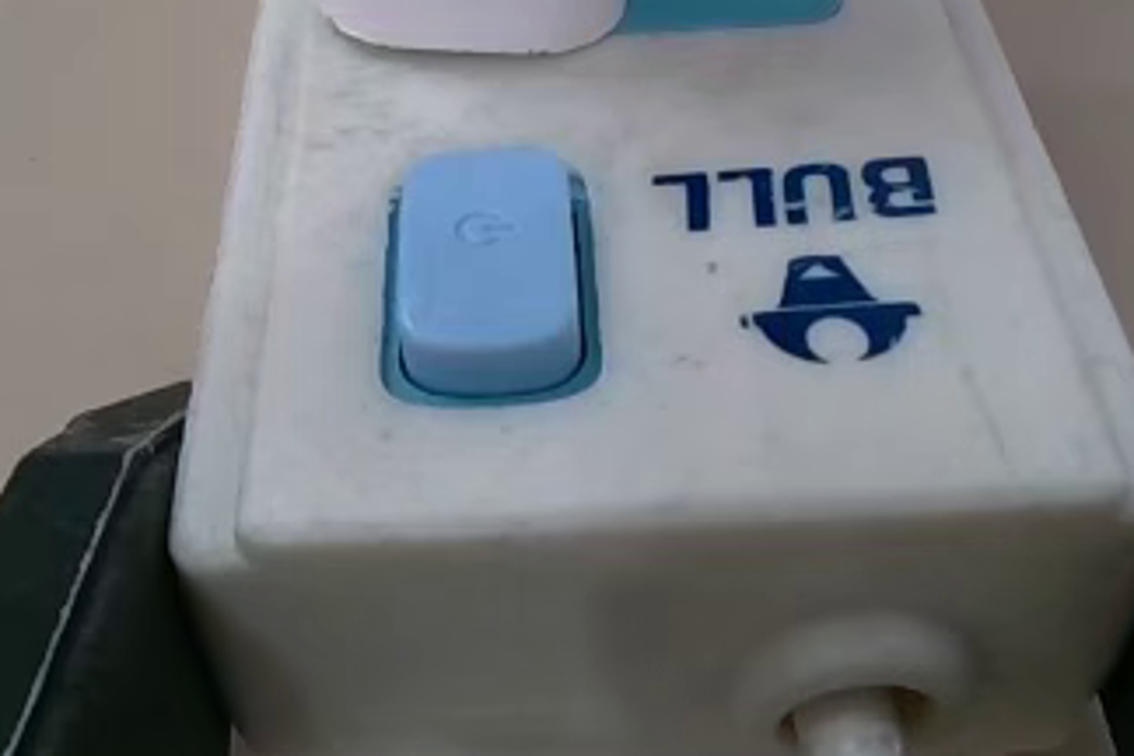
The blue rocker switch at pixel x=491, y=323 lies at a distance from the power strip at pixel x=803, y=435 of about 1.8 centimetres.
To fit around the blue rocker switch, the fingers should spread 1.1 centimetres.
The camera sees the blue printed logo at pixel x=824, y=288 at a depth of 8.2 centimetres.
